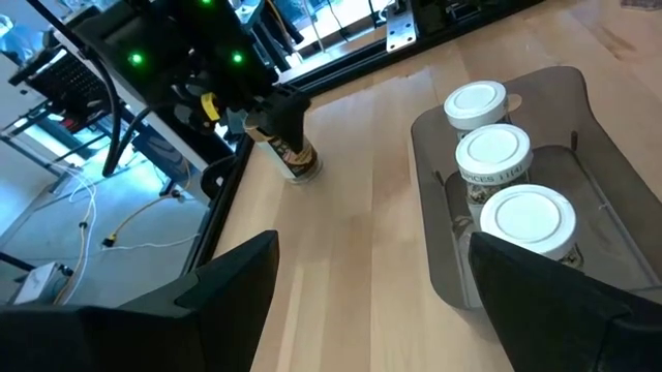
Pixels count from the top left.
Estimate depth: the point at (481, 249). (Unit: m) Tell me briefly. Close to 0.10 m.
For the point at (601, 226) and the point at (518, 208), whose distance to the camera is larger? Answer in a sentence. The point at (601, 226) lies farther out.
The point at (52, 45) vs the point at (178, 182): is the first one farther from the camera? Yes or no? no
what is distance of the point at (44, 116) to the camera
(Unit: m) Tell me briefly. Around 3.57 m.
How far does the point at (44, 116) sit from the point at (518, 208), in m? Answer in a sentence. That's roughly 4.74 m.
